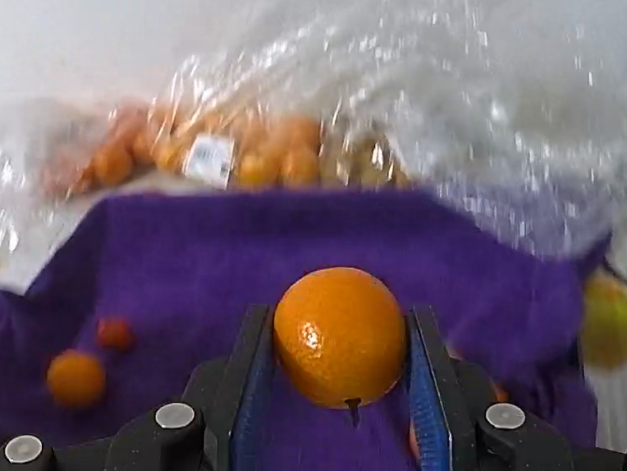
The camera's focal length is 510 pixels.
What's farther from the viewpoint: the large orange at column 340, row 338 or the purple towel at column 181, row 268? the purple towel
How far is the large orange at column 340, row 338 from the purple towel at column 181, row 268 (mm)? about 258 mm
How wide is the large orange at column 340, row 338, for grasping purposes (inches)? about 1.1 in
